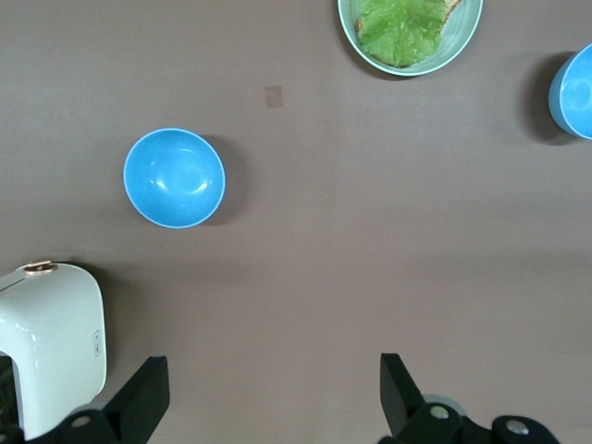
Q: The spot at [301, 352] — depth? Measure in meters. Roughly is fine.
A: I'd estimate 0.61 meters.
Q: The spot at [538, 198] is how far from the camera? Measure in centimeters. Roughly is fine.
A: Its depth is about 57 centimeters.
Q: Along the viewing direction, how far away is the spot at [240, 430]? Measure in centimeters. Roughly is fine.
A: I'd estimate 63 centimeters.
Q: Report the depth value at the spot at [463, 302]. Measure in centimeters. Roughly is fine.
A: Around 60 centimeters.
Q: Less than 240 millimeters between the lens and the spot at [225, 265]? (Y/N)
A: N
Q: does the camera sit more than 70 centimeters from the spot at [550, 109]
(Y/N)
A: N
